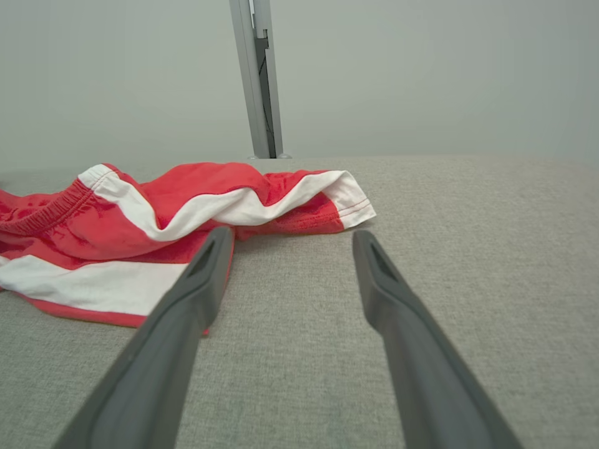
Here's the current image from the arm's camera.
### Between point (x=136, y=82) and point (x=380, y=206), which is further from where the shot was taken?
Point (x=136, y=82)

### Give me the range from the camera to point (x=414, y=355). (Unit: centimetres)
About 6.7 centimeters

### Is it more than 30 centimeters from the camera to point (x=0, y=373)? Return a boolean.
False

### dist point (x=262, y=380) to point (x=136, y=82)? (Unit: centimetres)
About 71.3 centimeters

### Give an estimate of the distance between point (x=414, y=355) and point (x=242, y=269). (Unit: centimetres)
About 17.6 centimeters

